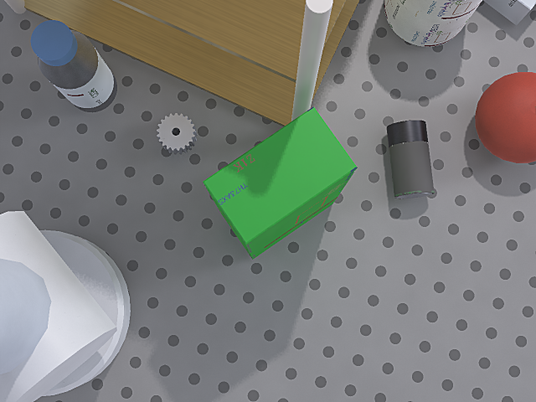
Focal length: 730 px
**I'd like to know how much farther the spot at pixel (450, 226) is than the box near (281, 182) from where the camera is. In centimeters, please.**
17.8 centimetres

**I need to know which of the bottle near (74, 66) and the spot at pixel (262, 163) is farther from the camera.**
The bottle near (74, 66)

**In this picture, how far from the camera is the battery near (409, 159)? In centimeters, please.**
60.0 centimetres

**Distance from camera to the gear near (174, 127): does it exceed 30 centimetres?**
Yes

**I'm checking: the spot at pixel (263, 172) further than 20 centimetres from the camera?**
Yes

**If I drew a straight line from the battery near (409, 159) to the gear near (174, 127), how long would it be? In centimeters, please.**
19.8 centimetres

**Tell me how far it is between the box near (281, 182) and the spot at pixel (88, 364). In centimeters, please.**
24.3 centimetres

